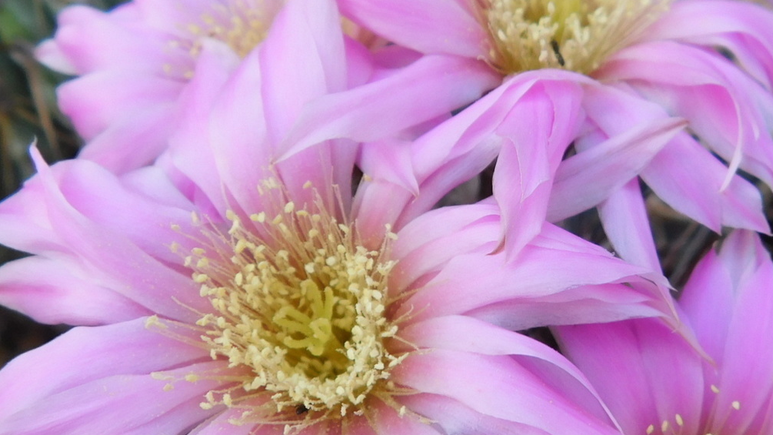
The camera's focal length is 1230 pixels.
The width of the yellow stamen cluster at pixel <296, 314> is 2.3 centimetres.
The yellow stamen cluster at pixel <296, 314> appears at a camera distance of 15.1 centimetres.
